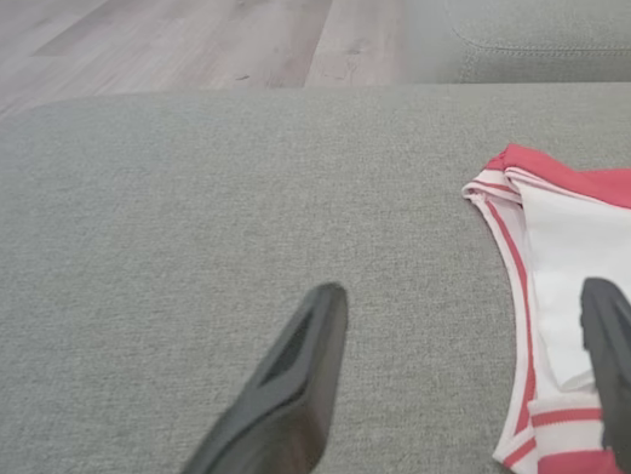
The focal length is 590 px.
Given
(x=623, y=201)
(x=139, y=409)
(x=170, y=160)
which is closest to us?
(x=139, y=409)

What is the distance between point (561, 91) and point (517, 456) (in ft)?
1.039

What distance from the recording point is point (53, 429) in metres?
0.224

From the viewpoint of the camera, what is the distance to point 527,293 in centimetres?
23.0

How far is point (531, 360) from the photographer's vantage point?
0.200 m

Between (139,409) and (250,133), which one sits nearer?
(139,409)

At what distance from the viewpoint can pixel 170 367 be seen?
0.778 feet

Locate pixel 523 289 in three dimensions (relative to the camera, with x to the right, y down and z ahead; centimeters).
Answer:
(8.5, 2.2, 23.4)

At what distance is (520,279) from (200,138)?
232 mm

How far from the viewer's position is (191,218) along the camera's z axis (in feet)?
1.032

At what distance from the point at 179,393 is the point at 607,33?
59.8cm

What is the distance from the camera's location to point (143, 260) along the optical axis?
29.2cm

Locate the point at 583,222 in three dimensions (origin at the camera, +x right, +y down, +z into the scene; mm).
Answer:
(116, -7, 241)

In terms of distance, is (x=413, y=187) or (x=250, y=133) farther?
(x=250, y=133)

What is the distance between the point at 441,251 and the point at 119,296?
0.456ft

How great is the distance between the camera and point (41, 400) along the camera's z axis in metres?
0.236

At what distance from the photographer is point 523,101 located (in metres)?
0.396

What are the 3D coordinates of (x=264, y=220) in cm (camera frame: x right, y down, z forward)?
(-2.3, -0.8, 30.3)

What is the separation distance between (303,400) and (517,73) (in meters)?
0.612

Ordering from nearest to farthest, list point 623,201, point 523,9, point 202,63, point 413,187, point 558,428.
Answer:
point 558,428 → point 623,201 → point 413,187 → point 523,9 → point 202,63

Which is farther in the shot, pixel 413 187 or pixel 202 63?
pixel 202 63

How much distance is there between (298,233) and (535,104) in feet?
0.669

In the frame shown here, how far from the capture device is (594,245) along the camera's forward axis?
0.767ft
